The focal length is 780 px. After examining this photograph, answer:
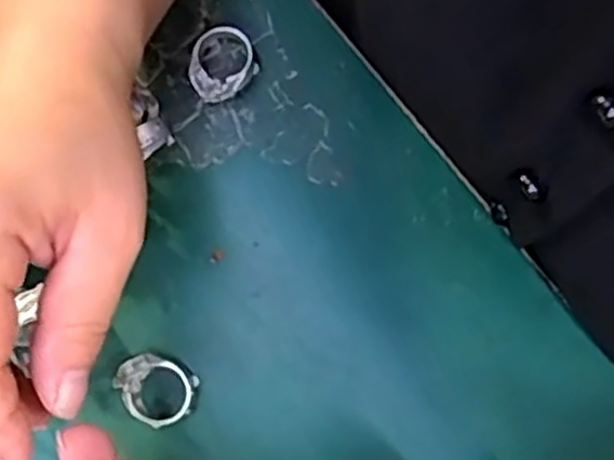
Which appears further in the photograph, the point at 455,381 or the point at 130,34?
the point at 455,381

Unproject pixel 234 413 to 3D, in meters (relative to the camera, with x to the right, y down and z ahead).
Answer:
(-0.028, 0.070, 0.300)

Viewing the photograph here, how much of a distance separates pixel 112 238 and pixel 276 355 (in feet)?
0.341

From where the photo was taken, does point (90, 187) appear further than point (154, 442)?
No

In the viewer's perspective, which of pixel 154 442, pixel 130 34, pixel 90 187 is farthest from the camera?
pixel 154 442

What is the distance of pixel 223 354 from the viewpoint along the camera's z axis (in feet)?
1.003

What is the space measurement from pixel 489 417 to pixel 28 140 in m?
0.195

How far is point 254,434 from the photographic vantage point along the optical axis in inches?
11.74

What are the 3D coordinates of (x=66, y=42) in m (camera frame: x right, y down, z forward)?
(-0.071, -0.056, 0.232)

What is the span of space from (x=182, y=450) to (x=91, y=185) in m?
0.123

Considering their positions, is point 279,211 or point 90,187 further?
point 279,211

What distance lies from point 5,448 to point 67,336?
0.034 meters

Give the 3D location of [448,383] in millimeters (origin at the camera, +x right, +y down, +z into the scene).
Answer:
(54, 59, 301)

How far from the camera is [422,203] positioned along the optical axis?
31.4 cm

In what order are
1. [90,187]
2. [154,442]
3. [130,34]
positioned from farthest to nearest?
[154,442], [130,34], [90,187]

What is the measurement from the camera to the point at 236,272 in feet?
1.021

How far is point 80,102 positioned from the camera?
0.224 m

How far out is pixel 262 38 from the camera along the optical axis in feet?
1.064

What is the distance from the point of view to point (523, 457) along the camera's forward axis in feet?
0.977

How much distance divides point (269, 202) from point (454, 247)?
2.98 inches

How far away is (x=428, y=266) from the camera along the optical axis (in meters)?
0.310

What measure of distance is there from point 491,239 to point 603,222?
8.8cm

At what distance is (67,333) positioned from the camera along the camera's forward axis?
0.725 feet
